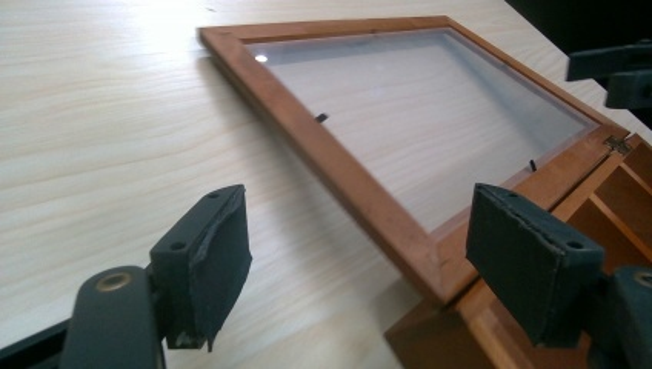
> Find the distance between the spot at pixel (578, 142) and the camera. Give it in cm. Return JSON.
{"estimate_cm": 22.5}
> the camera and the spot at pixel (320, 37) less than 33 centimetres apart? Return JSON.
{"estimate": true}
> Of the spot at pixel (615, 57) and the spot at pixel (76, 132), which lies nearer to the camera? Return JSON.
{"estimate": "spot at pixel (76, 132)"}
> Between the spot at pixel (76, 132) and the spot at pixel (578, 142), how far is it (cm)? Return JSON.
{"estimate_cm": 29.4}
> Report the depth value at the spot at pixel (335, 289). Give it in cm. Return JSON.
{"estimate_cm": 15.4}
> How far is the spot at pixel (422, 85) from me, looking through this camera (cm)? Return JSON.
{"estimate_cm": 26.5}
> What's the camera's distance to the spot at pixel (169, 268) (cm)? Return JSON.
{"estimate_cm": 6.2}
> How far does the spot at pixel (169, 268) sit from the spot at pixel (335, 289) (cm)? Return JSON.
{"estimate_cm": 10.3}
